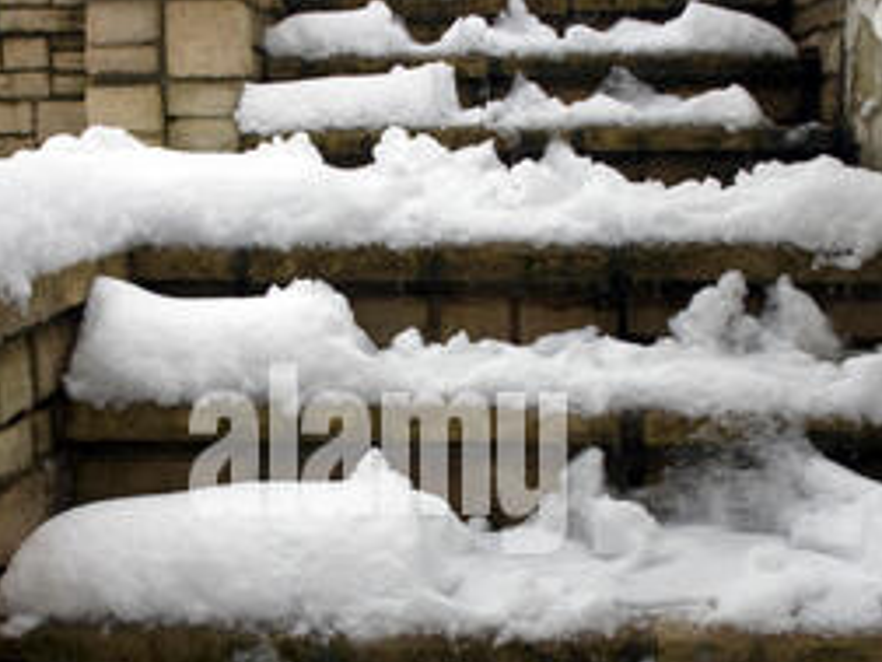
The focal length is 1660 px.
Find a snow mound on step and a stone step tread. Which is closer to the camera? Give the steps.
Snow mound on step: at (250, 558), depth ≈ 225.7 cm
Stone step tread: at (554, 71), depth ≈ 357.5 cm
Compare the depths: 225.7 < 357.5
Closer to the camera: snow mound on step
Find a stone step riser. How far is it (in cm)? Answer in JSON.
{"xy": [600, 148], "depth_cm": 326.5}
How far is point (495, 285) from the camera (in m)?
2.69
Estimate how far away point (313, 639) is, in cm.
220.1
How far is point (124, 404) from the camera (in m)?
2.52
